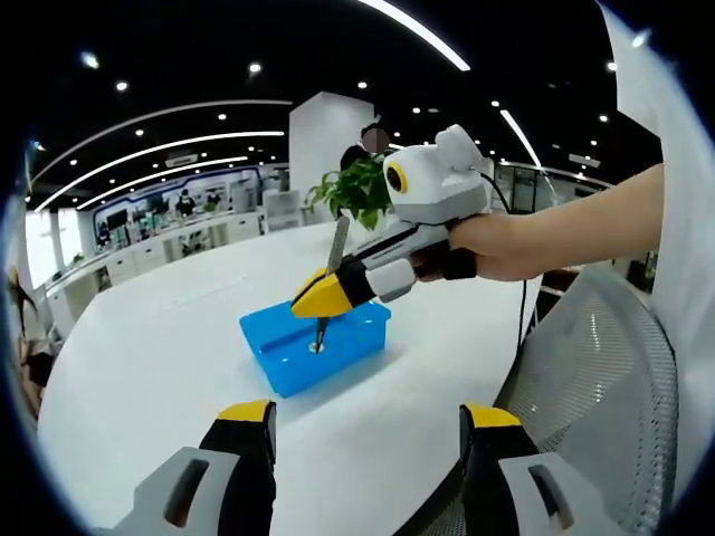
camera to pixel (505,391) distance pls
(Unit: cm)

22.8 centimetres

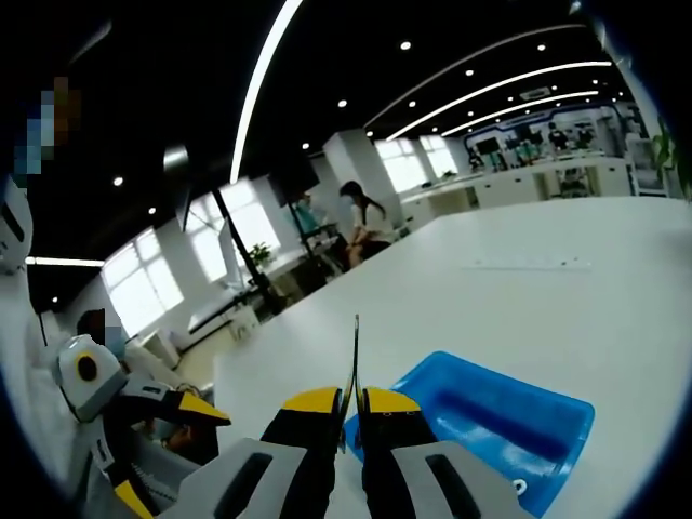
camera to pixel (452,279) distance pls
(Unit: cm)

43.8 centimetres

